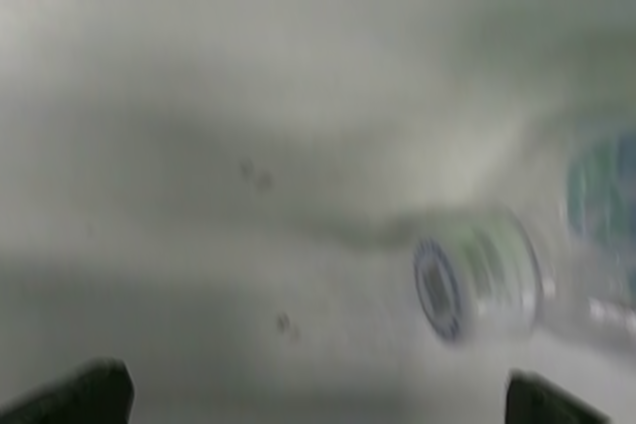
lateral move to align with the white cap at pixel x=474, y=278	right 3.5 cm
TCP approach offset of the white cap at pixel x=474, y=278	2.1 cm
